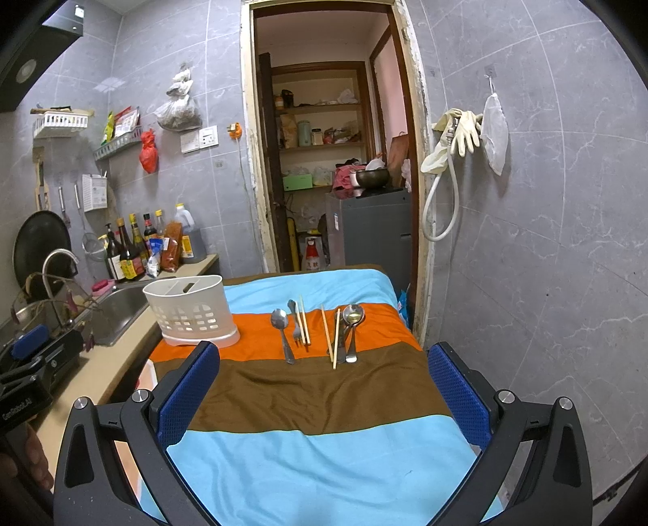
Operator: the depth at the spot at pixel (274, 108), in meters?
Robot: 1.599
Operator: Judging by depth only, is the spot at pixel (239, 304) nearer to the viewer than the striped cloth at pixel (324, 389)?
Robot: No.
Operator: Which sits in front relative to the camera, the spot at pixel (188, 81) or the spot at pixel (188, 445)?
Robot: spot at pixel (188, 445)
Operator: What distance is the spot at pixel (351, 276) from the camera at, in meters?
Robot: 0.639
